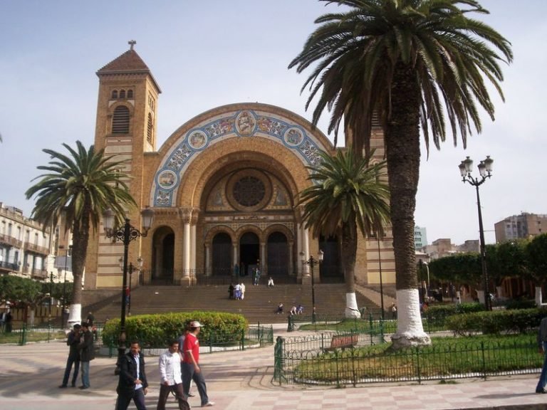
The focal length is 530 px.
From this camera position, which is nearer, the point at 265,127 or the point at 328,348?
the point at 328,348

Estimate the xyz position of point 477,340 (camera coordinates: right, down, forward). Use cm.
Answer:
(547, 363, 1432)

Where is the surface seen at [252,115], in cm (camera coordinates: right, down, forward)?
(-162, -690, 4128)

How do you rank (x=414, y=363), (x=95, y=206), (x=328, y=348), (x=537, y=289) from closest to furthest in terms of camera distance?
(x=414, y=363)
(x=328, y=348)
(x=95, y=206)
(x=537, y=289)

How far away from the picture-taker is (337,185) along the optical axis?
2772 centimetres

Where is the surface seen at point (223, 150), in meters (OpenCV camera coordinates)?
(-3.78, -4.16, 40.81)

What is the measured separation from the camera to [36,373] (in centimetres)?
1459

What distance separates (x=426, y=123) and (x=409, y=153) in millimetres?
2750

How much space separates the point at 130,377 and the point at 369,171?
21.9 meters

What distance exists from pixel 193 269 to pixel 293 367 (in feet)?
93.6

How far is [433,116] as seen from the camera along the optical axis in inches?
677

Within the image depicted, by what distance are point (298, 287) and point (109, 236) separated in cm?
2007

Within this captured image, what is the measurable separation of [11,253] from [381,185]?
120ft

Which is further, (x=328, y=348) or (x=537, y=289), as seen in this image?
(x=537, y=289)

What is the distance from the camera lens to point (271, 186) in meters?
43.3

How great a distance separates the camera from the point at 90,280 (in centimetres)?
3956

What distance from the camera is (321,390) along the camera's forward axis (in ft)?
35.0

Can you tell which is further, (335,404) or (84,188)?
(84,188)

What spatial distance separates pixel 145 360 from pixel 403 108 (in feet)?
35.2

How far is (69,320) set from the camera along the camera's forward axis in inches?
1091

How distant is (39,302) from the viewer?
4100 cm

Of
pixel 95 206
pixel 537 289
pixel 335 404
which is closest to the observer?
pixel 335 404

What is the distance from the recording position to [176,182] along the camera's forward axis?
40688mm
